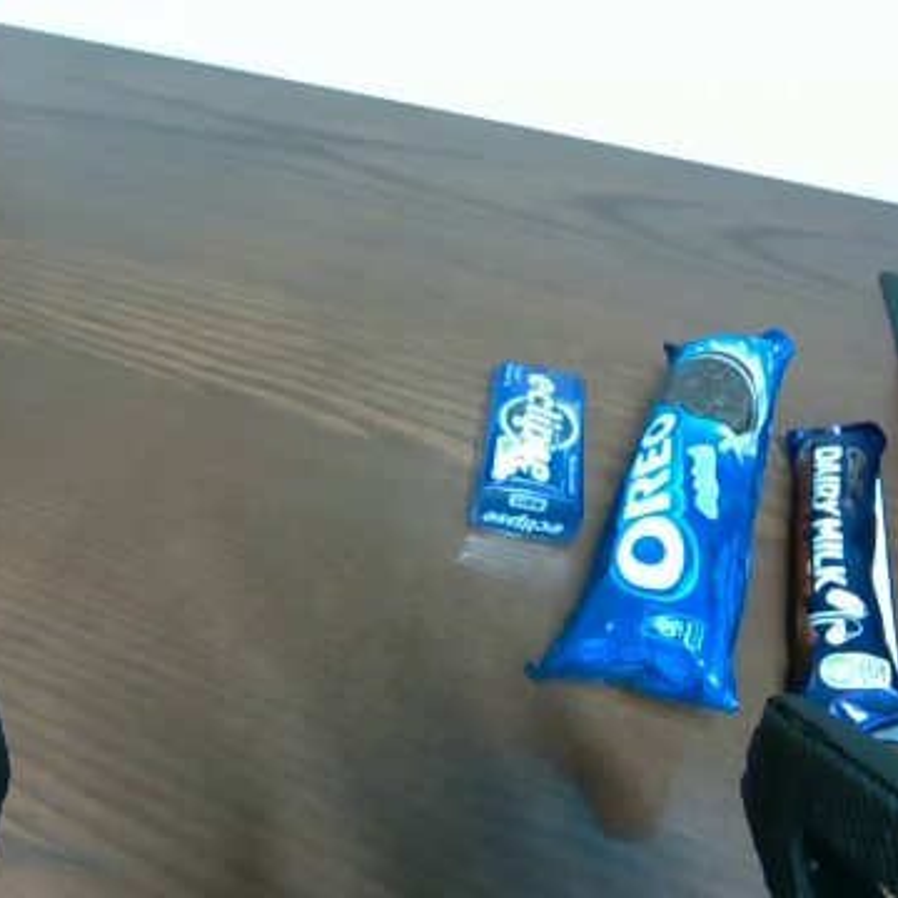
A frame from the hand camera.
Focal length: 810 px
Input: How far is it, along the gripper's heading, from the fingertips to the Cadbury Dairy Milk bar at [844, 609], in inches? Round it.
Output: approx. 5 in
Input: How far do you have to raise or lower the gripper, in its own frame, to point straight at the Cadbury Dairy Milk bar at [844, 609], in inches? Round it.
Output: 3 in down
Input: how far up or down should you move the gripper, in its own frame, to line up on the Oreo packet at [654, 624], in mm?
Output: 77 mm down
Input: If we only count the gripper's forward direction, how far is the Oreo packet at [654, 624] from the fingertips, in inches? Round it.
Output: approx. 5 in
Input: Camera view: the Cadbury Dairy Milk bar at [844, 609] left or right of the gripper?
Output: right
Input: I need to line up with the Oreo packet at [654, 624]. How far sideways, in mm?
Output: 83 mm to the right
